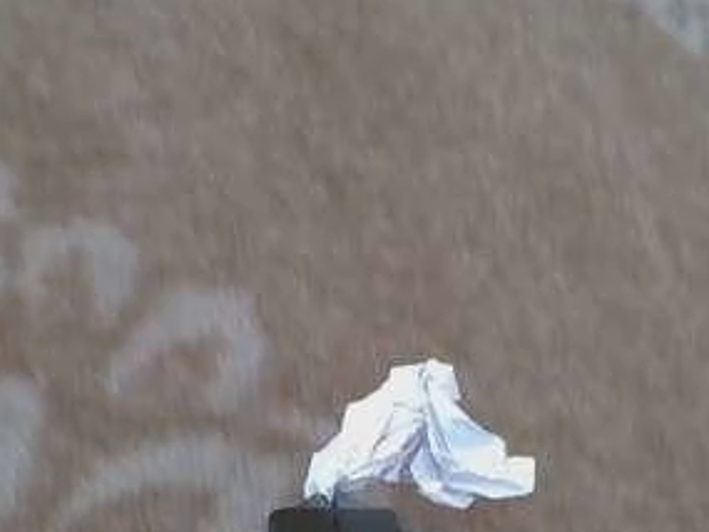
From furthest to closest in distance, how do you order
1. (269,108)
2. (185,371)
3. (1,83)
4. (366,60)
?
1. (366,60)
2. (269,108)
3. (1,83)
4. (185,371)

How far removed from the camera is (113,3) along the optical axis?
398 millimetres

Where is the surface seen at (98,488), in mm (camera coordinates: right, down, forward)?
(-69, 60, 257)

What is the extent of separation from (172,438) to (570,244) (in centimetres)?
21.0

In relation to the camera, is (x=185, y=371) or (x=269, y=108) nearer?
(x=185, y=371)

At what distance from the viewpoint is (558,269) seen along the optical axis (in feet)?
1.321

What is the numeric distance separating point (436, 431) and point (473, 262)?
0.159 metres

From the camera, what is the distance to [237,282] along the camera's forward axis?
0.326 metres

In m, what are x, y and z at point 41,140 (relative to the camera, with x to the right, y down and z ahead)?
(-0.109, -0.044, 0.331)

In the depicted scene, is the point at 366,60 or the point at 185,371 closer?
the point at 185,371

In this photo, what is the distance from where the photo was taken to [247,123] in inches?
15.08

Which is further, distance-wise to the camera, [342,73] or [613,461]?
[342,73]

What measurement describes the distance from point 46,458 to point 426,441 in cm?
10.3

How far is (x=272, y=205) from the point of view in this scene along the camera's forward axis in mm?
358

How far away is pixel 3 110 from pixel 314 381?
0.472 feet

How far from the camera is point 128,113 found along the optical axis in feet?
1.177

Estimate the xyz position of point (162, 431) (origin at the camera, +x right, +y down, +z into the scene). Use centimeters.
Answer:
(-5.5, 4.8, 27.7)

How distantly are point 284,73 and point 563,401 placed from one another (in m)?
0.177

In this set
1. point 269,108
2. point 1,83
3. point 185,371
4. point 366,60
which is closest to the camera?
point 185,371

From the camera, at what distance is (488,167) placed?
429mm

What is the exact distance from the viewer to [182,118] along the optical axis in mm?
370

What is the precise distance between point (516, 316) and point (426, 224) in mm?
50

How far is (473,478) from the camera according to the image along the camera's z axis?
23.1cm
